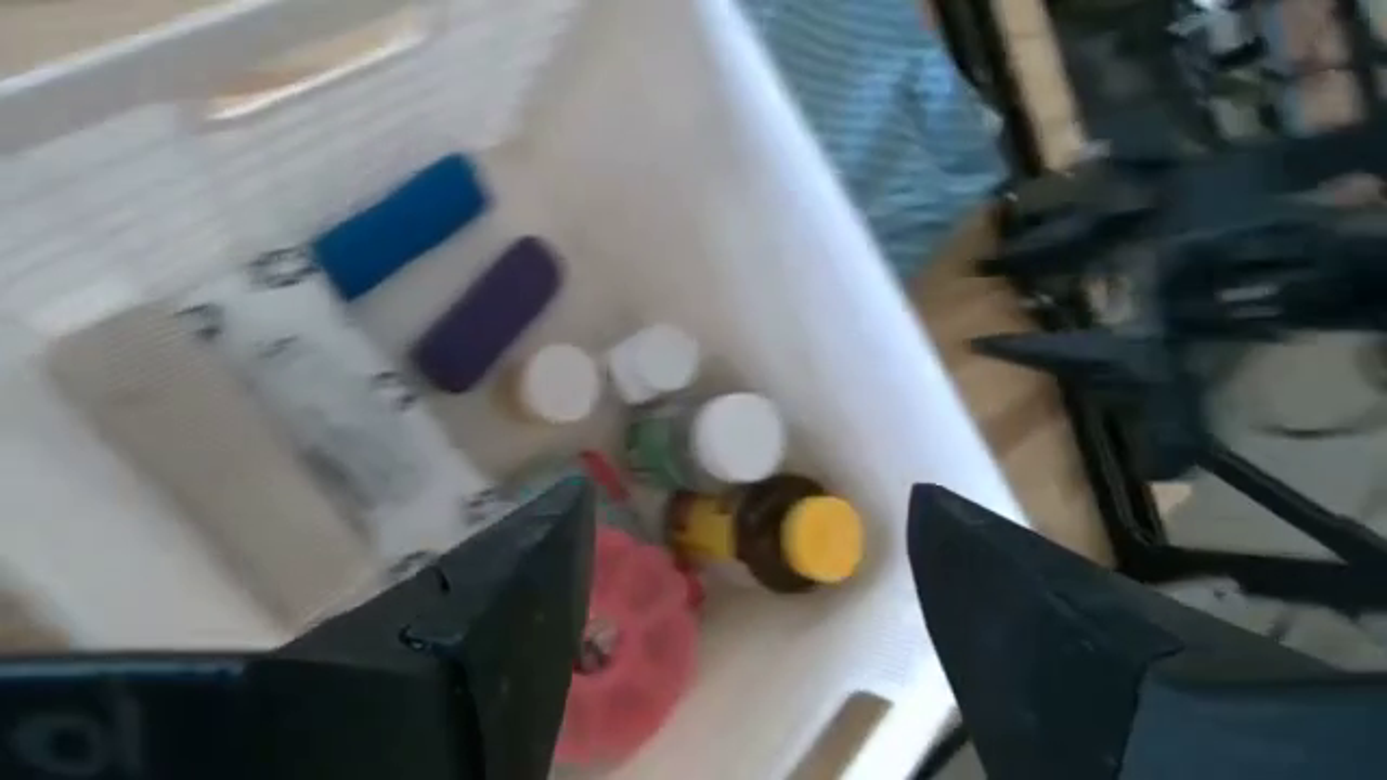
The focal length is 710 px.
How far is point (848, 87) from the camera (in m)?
0.582
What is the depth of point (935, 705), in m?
0.325
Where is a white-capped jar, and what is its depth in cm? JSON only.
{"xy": [653, 360], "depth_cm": 42.5}
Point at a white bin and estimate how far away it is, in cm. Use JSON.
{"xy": [614, 100], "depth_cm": 36.6}
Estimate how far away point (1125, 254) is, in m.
0.358
